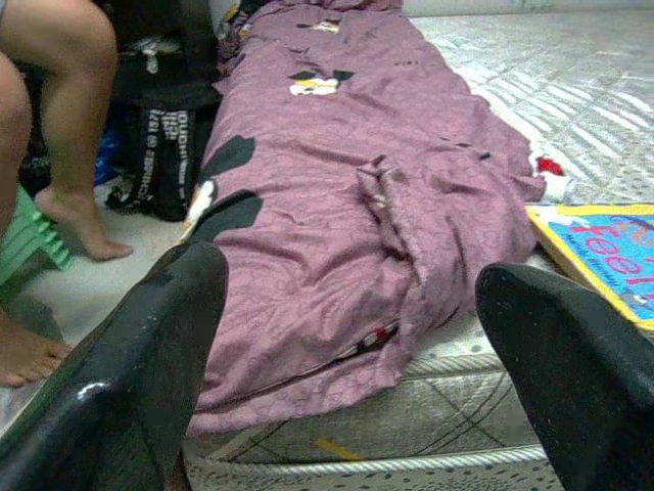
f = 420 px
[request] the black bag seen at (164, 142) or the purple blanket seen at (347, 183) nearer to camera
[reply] The purple blanket.
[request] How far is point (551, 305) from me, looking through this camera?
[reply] 7.2 cm.
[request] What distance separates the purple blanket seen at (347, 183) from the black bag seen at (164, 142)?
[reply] 78.6 cm.
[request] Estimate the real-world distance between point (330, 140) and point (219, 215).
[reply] 18.9 cm.
